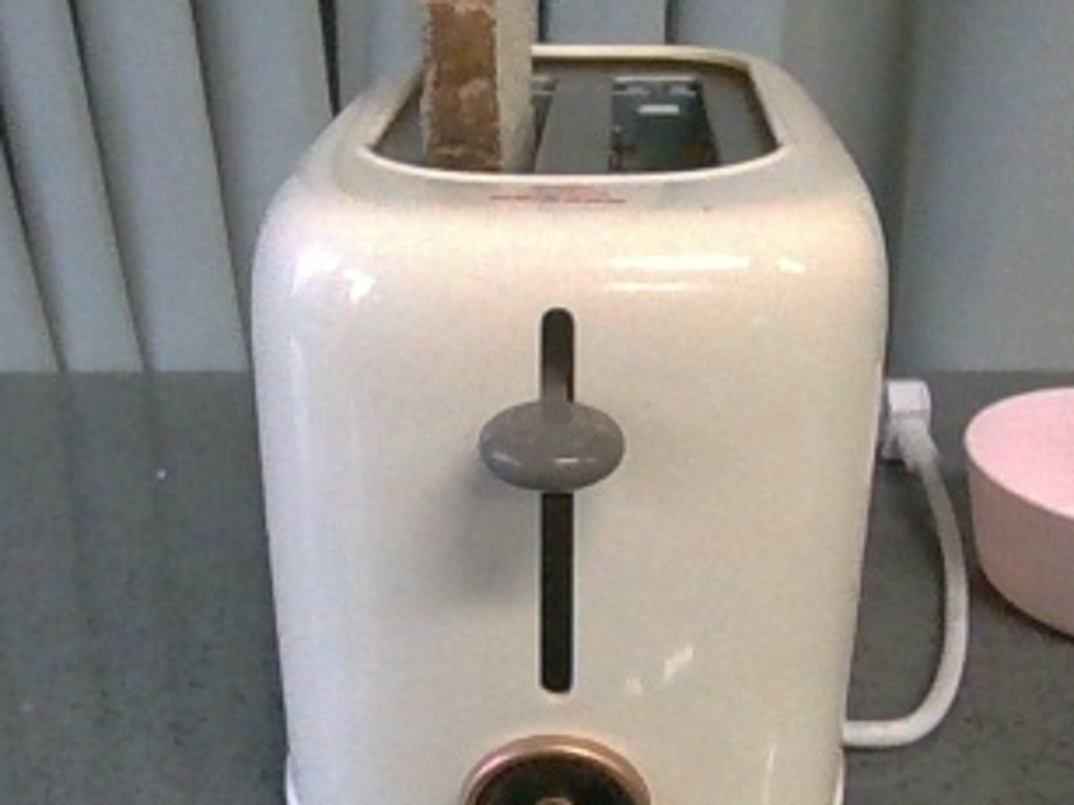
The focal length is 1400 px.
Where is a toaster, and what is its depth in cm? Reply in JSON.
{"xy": [568, 393], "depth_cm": 24.6}
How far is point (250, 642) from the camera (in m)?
0.428
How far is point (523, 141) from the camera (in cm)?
33.5
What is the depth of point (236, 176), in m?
0.599
